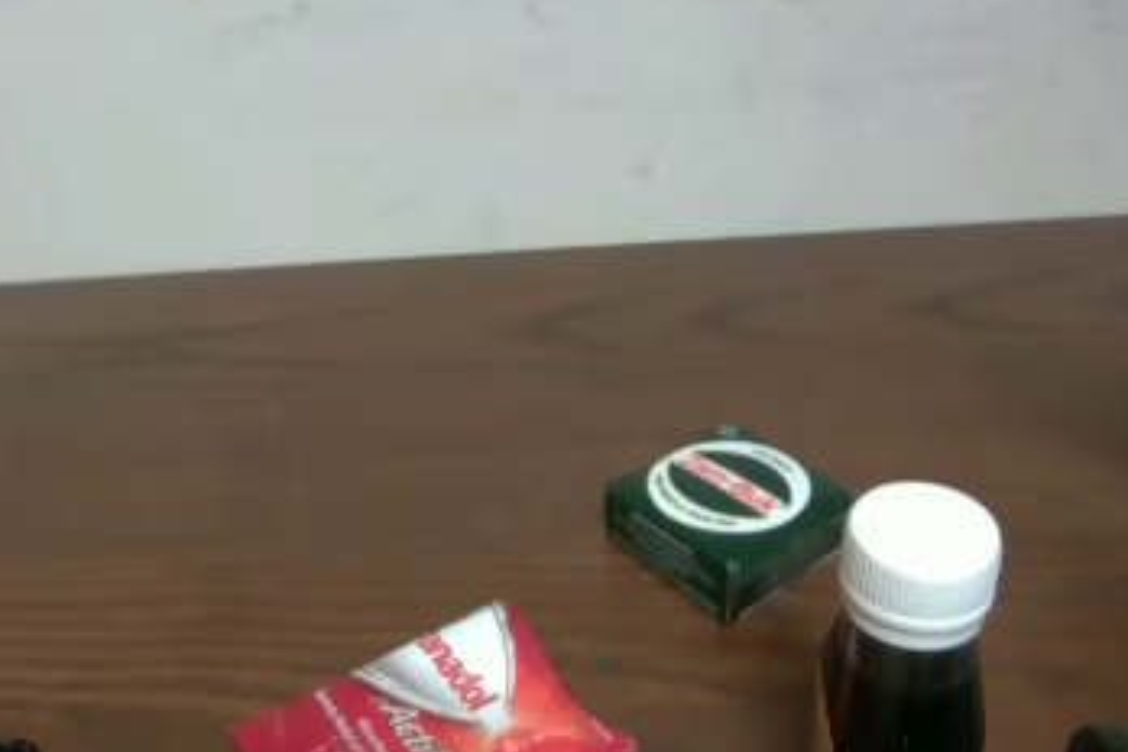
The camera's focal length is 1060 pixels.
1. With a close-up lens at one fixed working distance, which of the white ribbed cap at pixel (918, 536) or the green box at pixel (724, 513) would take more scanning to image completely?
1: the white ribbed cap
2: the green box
2
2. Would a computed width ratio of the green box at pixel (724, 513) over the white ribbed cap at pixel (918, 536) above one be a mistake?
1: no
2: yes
1
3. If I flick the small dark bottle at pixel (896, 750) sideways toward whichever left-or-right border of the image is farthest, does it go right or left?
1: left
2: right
1
